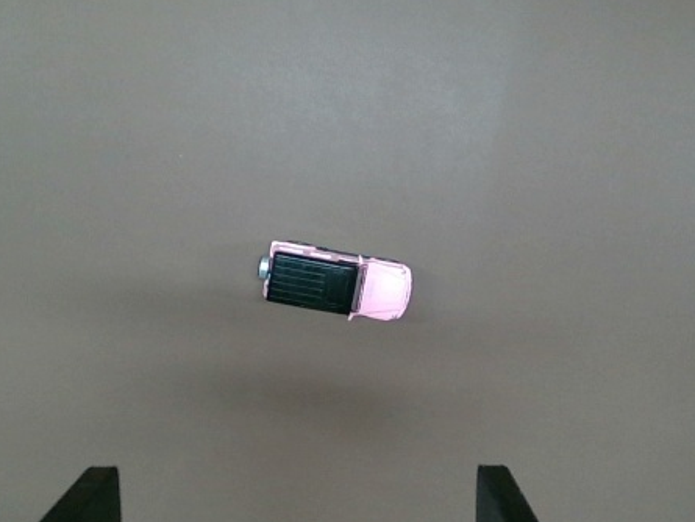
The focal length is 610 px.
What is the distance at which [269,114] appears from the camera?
52.4 cm

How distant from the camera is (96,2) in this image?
0.51 meters

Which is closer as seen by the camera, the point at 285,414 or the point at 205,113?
the point at 205,113

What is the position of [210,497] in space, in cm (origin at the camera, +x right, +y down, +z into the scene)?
(-12.9, 22.3, 56.9)

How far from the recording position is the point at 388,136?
530mm

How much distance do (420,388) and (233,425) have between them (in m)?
0.18

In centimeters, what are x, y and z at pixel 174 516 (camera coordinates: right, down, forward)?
(-16.4, 24.1, 57.0)

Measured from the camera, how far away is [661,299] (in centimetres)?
55.5

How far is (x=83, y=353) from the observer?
547mm

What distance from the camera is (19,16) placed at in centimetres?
50.7

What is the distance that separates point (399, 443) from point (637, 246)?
28.2cm

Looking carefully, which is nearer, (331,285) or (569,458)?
(331,285)

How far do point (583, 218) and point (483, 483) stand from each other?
0.44 meters

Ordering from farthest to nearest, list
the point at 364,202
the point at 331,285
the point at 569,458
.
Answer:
the point at 569,458 > the point at 364,202 > the point at 331,285

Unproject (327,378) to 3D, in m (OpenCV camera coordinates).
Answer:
(-0.019, 0.108, 0.557)

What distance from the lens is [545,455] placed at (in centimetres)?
57.2

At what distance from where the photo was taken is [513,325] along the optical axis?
0.56 m

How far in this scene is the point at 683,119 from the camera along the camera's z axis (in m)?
0.53

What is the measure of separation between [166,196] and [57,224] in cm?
10.1

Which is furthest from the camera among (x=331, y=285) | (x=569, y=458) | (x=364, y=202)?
(x=569, y=458)

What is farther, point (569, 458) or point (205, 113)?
point (569, 458)

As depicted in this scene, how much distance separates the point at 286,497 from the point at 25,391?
26.0 cm

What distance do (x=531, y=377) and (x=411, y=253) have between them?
0.16 metres
